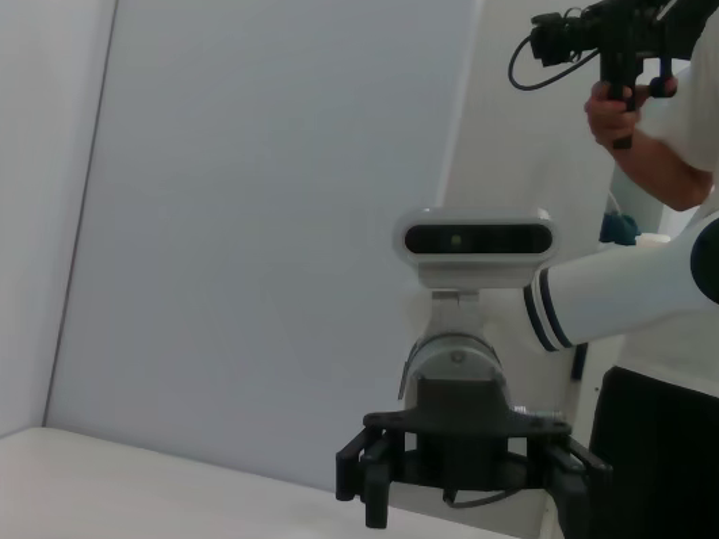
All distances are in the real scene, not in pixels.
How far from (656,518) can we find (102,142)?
2.642 ft

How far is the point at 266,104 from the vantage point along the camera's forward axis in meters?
0.89

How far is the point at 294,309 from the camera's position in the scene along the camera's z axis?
0.89 m

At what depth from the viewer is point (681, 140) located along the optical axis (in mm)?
1160

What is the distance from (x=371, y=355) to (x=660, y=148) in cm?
56.3

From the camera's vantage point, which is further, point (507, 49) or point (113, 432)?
point (507, 49)

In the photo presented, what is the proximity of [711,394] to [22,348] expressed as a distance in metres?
0.78

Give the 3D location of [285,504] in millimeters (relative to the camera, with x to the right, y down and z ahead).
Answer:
(-74, 234, 818)

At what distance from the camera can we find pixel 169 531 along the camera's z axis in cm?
69.2

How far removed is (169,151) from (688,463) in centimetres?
72.2

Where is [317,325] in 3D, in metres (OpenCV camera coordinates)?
(-0.045, 0.061, 0.885)

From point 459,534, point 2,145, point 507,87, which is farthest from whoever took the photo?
point 507,87

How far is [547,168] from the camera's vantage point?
1892mm

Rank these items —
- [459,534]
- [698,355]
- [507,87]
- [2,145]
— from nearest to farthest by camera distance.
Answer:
[2,145] < [459,534] < [698,355] < [507,87]

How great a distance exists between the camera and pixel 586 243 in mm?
1874

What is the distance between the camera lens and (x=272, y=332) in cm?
88.8

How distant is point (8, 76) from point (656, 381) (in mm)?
823

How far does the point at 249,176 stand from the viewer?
0.89m

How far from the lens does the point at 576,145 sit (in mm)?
1887

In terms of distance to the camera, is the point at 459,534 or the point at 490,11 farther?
the point at 490,11

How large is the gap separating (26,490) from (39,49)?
404mm

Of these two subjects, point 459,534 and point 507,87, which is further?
point 507,87

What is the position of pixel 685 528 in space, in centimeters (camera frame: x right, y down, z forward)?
(40.0, 32.0, 104.3)
